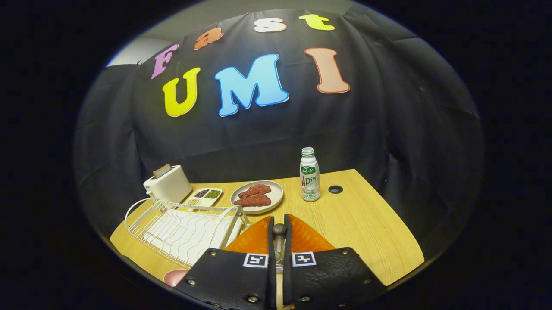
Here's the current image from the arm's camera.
1. Find the depth of pixel (350, 145). Measure in cm. Roughly is fine.
60 cm
2. what depth is pixel (175, 132) at
Measure in cm. Roughly is fine.
66 cm
3. The dish rack @ (185, 228) and the table @ (366, 228): distance, in cm? Roughly is fine.
54 cm
4. Give me the range from the camera to the divided tray @ (204, 194). Measure in cm. Roughly is fine.
56 cm
5. Find the depth of the dish rack @ (185, 228). Measure in cm. Roughly is fine.
34 cm
6. Who is nearer to the camera, the toaster @ (168, 184) or pixel (377, 137)?
the toaster @ (168, 184)
7. Distance from camera: which is greater, the bottle @ (310, 175) or pixel (193, 128)?
pixel (193, 128)
8. Say the depth of the table @ (366, 228). Measure in cm. Roughly is fine.
26 cm
